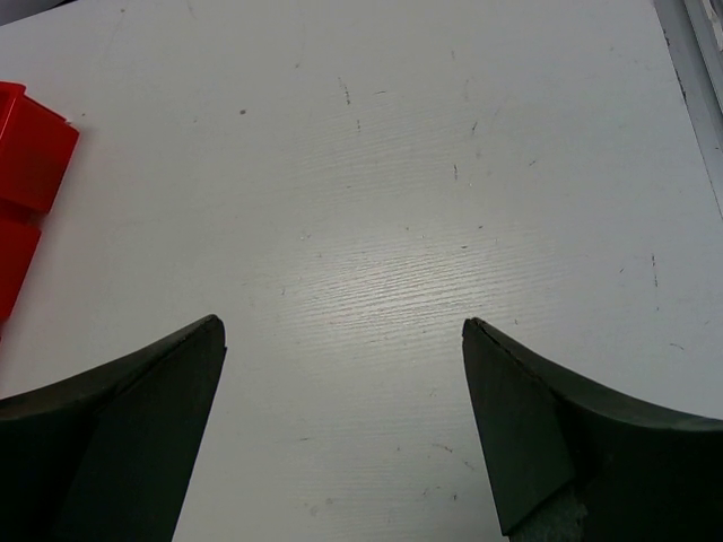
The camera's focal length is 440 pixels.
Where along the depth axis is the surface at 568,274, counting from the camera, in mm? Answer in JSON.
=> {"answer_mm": 346}
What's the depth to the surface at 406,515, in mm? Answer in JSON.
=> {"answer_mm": 339}
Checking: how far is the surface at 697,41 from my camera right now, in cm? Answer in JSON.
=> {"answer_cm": 37.8}
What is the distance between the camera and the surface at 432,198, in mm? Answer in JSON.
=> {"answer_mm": 386}
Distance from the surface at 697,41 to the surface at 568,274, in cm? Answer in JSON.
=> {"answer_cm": 24.0}
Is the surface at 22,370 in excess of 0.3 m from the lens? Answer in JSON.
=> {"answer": true}
